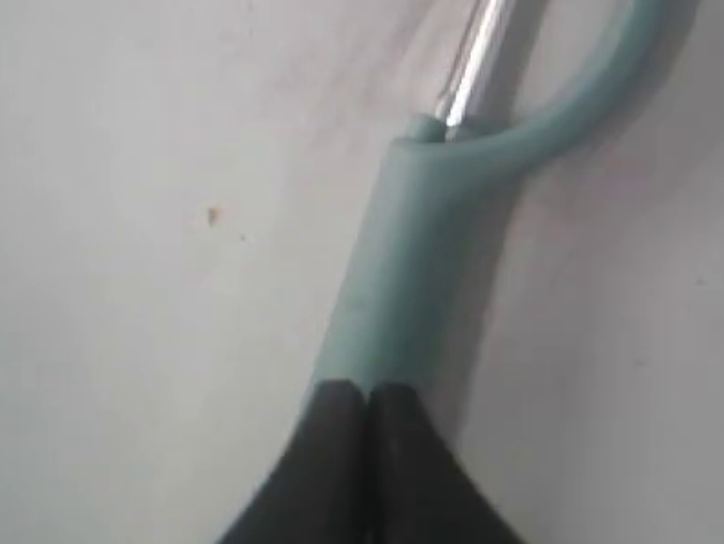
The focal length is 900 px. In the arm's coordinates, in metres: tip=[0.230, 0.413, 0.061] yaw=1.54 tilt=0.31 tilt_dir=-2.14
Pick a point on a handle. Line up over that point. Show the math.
Handle: at (383, 338)
Spot straight below the gripper: (403, 383)
Gap right in the image ~ -0.003 m
Gap up in the image ~ 0.009 m
Image right, in the arm's axes = (cos(yaw), sin(yaw)) = (cos(1.54), sin(1.54)) = (0.031, 1.000)
Image up, in the arm's axes = (-sin(yaw), cos(yaw)) = (-1.000, 0.031)
Move = gap right * image right + gap up * image up = -0.003 * (0.031, 1.000) + 0.009 * (-1.000, 0.031) = (-0.009, -0.003) m
Target = tip + move = (0.230, 0.413) + (-0.009, -0.003) = (0.221, 0.410) m
Length of the move = sqrt((-0.009)**2 + (-0.003)**2) = 0.009 m
Lined up before moving (within 0.02 m)? 0.009 < 0.02, so yes
